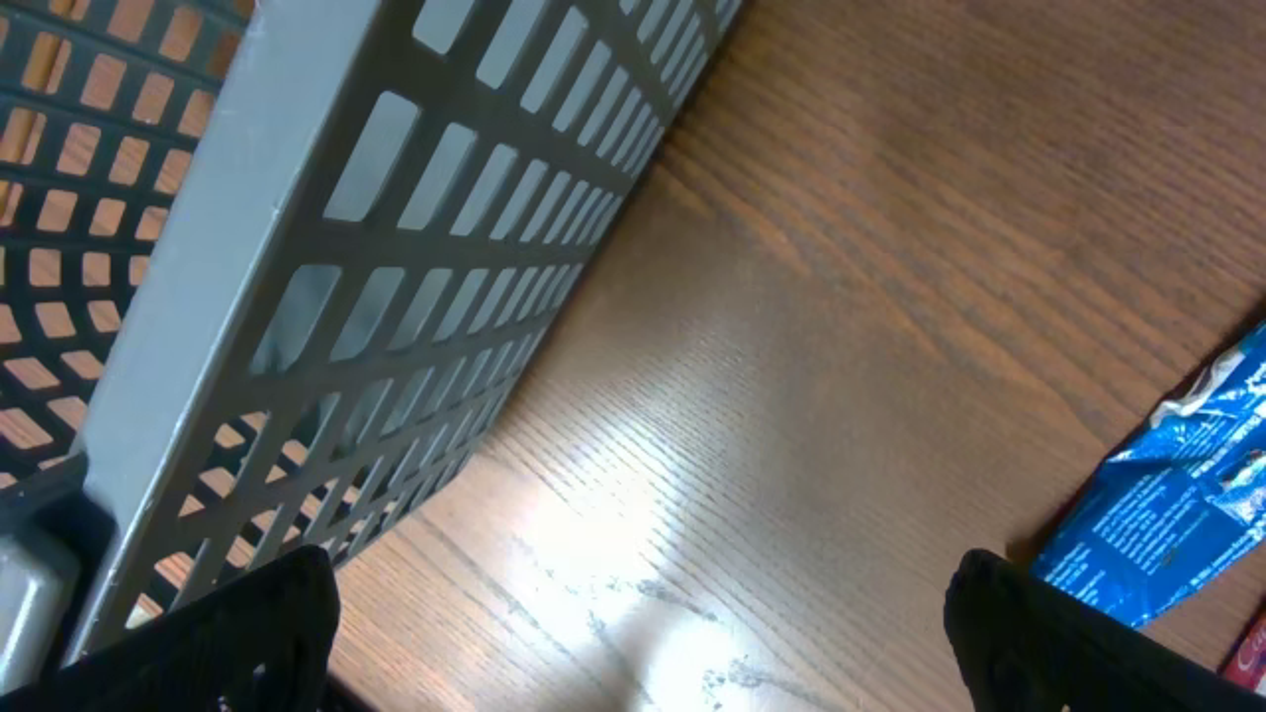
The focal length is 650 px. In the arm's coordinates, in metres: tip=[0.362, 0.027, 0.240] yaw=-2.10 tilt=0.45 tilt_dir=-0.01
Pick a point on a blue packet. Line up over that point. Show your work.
Blue packet: pixel (1168, 521)
Where the gripper would land: (745, 388)
Error right in the picture: about 0.183 m
Error up in the picture: about -0.048 m
Picture right, in the arm's axes = (cos(yaw), sin(yaw)) = (cos(-2.10), sin(-2.10)) = (-0.505, -0.863)
Picture up, in the arm's axes = (-sin(yaw), cos(yaw)) = (0.863, -0.505)
Move = error right * picture right + error up * picture up = 0.183 * (-0.505, -0.863) + (-0.048) * (0.863, -0.505) = (-0.134, -0.134) m
New position = tip + move = (0.362, 0.027) + (-0.134, -0.134) = (0.228, -0.107) m
Length of the move = sqrt((-0.134)^2 + (-0.134)^2) = 0.190 m
Already lined up (within 0.02 m)? 0.190 >= 0.02, so no
